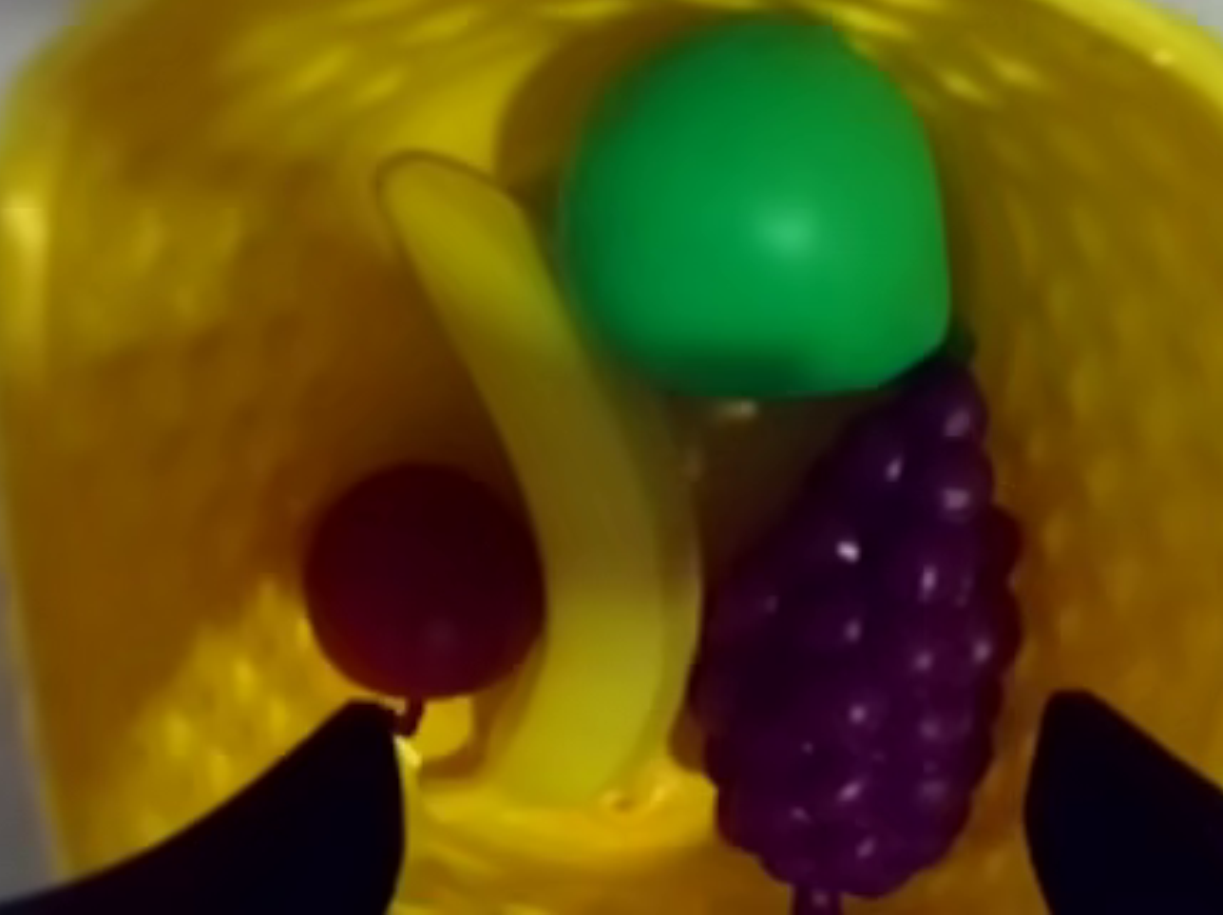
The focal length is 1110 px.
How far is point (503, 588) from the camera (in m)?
0.210
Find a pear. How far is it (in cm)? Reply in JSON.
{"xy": [751, 209], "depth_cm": 17.3}
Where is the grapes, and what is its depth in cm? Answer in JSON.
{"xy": [865, 602], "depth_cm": 20.6}
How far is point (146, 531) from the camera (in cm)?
15.9
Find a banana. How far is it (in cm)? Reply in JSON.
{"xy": [563, 500], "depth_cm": 20.9}
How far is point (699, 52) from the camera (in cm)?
17.7
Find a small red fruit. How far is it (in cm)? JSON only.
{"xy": [414, 582], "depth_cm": 20.7}
